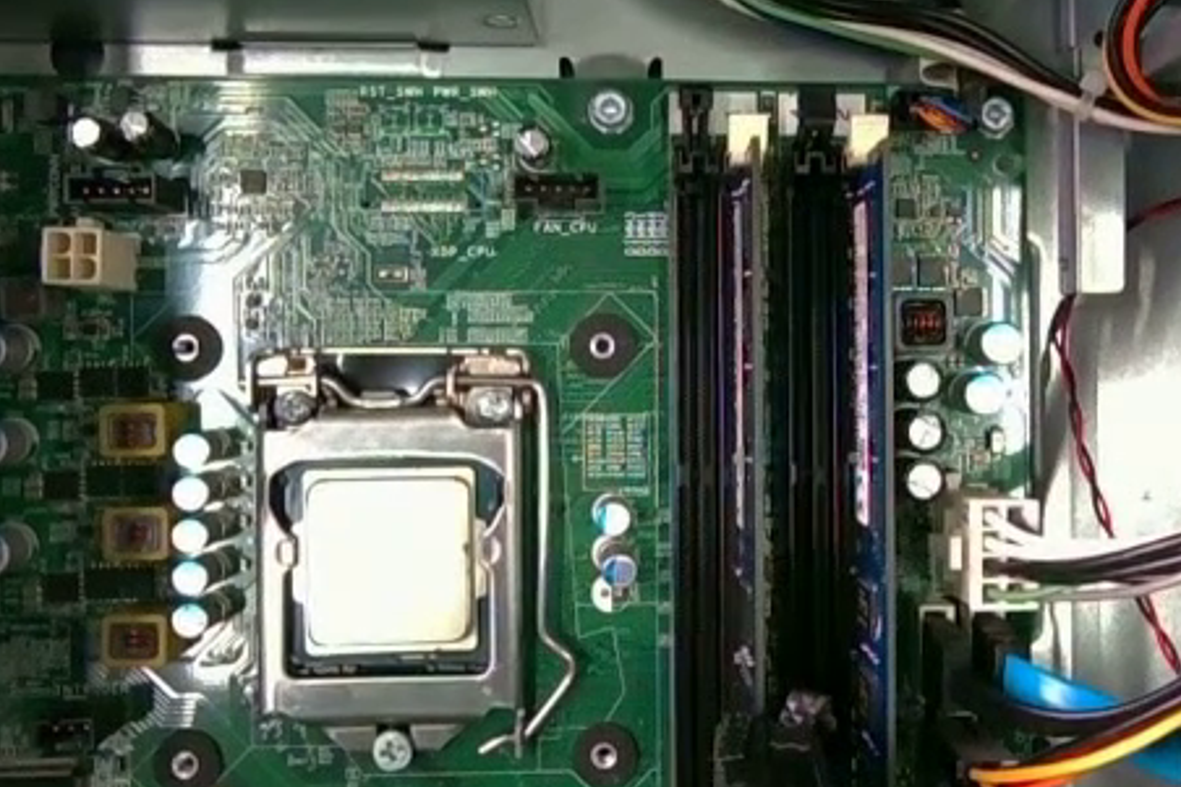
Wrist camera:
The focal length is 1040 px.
Question: Camera-to-processor socket range (metres)? Answer in a sentence.
Answer: The processor socket is at a depth of 0.182 m.

Question: Set the gripper width for the processor socket: how wide is it (metres)? Answer in a sentence.
Answer: To grasp the processor socket, the gripper must open about 0.031 m.

